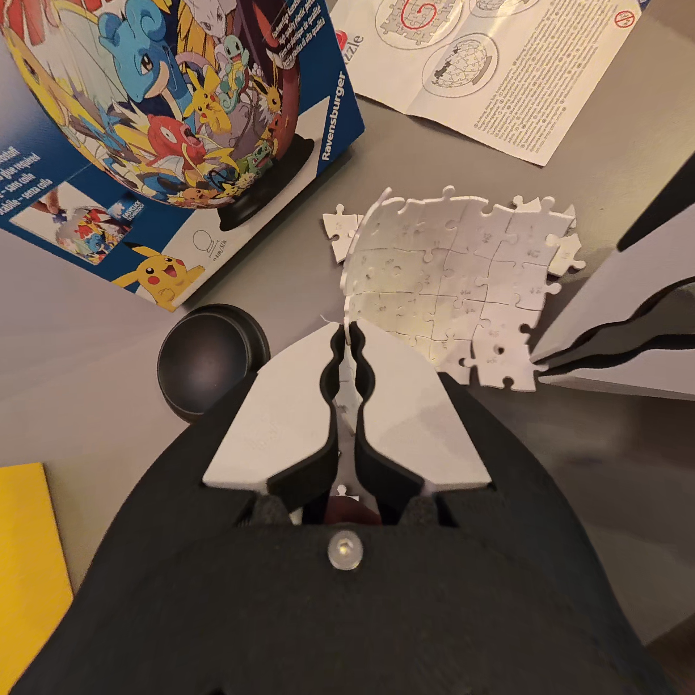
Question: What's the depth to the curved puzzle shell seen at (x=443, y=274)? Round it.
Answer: Depth: 17 cm.

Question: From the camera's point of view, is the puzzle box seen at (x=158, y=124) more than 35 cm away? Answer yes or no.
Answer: no

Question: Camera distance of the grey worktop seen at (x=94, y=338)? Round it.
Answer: Depth: 24 cm.

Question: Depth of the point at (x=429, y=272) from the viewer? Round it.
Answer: Estimated at 17 cm.

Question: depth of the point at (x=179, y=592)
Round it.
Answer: That's 4 cm.

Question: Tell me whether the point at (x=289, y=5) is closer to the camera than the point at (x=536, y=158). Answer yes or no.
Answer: yes

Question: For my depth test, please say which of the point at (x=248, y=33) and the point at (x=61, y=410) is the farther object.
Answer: The point at (x=61, y=410) is the more distant one.

